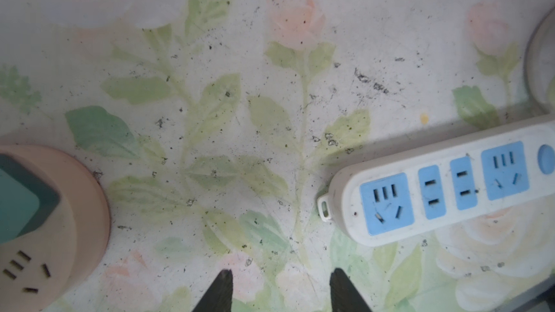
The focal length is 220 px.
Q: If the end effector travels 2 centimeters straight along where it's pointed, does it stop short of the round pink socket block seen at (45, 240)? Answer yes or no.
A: Yes
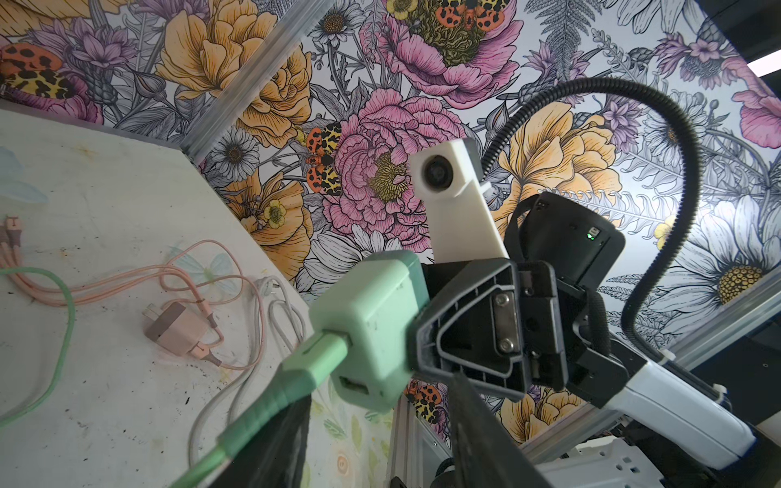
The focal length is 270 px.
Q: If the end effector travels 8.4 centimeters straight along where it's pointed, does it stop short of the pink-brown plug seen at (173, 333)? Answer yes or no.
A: Yes
